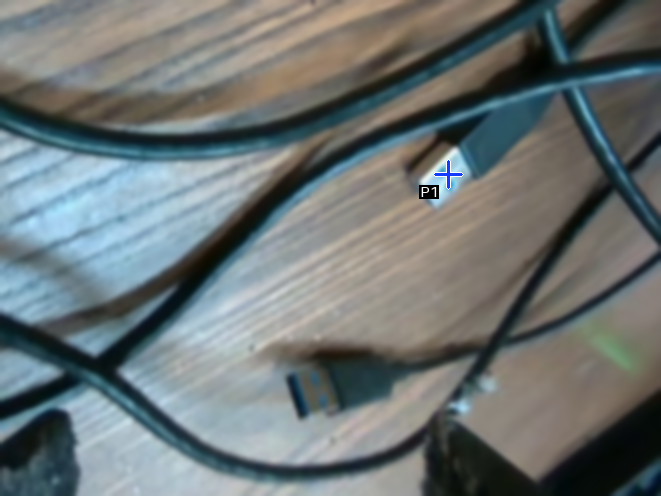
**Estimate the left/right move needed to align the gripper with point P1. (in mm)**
Right by 46 mm.

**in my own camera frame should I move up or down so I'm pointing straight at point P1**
Up.

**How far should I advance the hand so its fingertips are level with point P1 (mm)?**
Approx. 69 mm.

